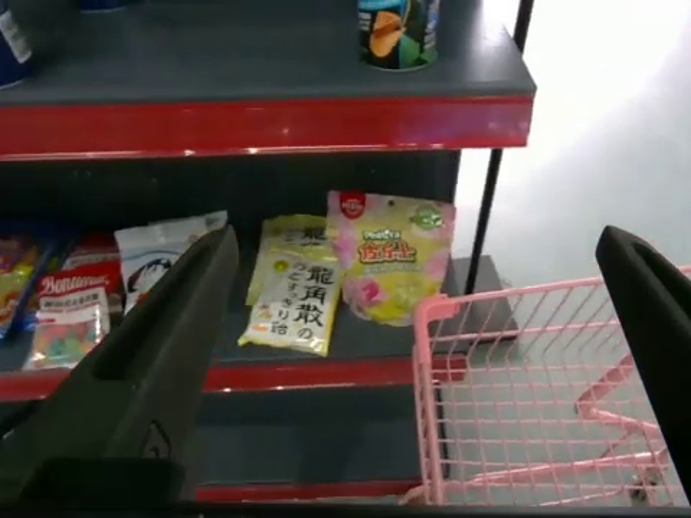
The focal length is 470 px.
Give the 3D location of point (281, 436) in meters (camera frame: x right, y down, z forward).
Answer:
(-0.134, 0.380, 1.021)

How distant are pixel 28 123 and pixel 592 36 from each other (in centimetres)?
262.1

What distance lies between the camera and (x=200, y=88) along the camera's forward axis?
1.295 ft

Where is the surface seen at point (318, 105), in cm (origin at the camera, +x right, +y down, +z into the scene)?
(-2.0, -12.2, 38.1)

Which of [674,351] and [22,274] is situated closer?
[674,351]

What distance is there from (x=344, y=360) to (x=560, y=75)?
2.00 m

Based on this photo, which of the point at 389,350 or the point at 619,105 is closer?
the point at 389,350

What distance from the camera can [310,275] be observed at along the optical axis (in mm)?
768

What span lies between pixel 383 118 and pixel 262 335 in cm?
42.1

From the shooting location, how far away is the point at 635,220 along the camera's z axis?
155.8 cm

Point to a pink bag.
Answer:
[387, 259]

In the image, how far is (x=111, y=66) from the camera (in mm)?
428

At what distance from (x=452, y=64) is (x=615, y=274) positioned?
33.5 centimetres

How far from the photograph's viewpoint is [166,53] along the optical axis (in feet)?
1.45

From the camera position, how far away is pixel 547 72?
2.14 metres

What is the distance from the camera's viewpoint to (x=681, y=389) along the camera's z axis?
0.284ft

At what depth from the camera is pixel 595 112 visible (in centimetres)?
194.2

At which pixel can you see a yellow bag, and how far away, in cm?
(295,288), 75.3 cm

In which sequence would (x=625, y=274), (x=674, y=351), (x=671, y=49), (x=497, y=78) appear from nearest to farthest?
(x=674, y=351) < (x=625, y=274) < (x=497, y=78) < (x=671, y=49)

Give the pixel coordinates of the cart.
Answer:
(495, 310)
